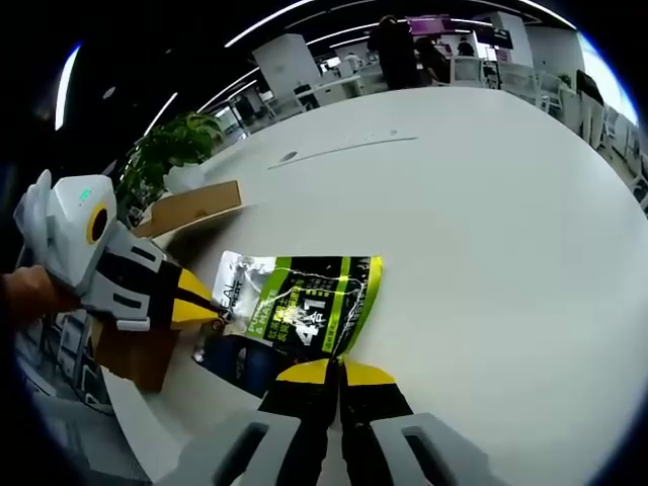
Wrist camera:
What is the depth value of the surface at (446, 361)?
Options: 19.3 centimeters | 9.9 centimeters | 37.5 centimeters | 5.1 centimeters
9.9 centimeters
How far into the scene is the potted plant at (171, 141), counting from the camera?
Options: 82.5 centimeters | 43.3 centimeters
43.3 centimeters
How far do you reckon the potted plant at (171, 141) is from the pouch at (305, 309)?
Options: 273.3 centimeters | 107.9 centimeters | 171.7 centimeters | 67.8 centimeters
67.8 centimeters
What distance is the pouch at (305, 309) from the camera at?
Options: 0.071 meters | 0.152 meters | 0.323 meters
0.152 meters
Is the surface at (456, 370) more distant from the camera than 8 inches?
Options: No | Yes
No
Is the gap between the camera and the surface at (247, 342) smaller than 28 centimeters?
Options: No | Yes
Yes
